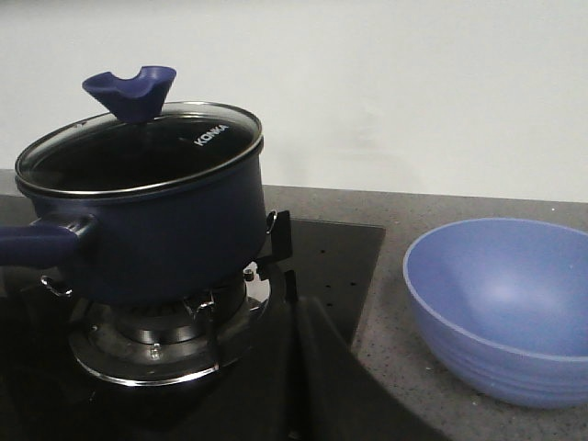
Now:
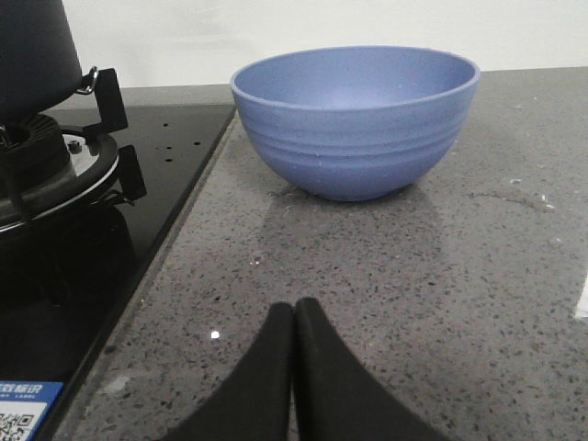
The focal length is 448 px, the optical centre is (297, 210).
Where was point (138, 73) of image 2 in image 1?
[293, 174]
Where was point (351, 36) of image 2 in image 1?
[507, 158]
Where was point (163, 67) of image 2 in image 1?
[317, 172]
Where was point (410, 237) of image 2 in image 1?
out of view
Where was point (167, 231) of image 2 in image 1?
hidden
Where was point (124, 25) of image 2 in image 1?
[288, 136]
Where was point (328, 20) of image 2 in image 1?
[484, 142]
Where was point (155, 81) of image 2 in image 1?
[308, 182]
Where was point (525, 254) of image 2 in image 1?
out of view
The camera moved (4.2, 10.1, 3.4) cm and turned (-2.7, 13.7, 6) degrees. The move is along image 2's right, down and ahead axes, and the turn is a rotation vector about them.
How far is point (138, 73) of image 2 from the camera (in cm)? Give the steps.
Match in image 1: (293, 174)
Lens distortion: small
Corrected for the turn = (293, 174) rotated by (2.7, -13.7, -6) degrees = (178, 157)
Disparity in y = 157 − 73 = 84 px
Pixels from centre = 157 − 210 = -53 px
Depth = (focal length × move down − pixels from centre × move ahead) ÷ disparity = (448 × 10.1 − (-53) × 3.4) ÷ 84 = (4524.8 − (-180.2)) ÷ 84 = 4705 ÷ 84 = 56.0 cm
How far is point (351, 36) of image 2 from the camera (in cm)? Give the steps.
Match in image 1: (507, 158)
Lens distortion: small
Corrected for the turn = (507, 158) rotated by (2.7, -13.7, -6) degrees = (382, 126)
Disparity in y = 126 − 36 = 90 px
Pixels from centre = 126 − 210 = -84 px
Depth = (focal length × move down − pixels from centre × move ahead) ÷ disparity = (448 × 10.1 − (-84) × 3.4) ÷ 90 = (4524.8 − (-285.6)) ÷ 90 = 4810.4 ÷ 90 = 53.4 cm
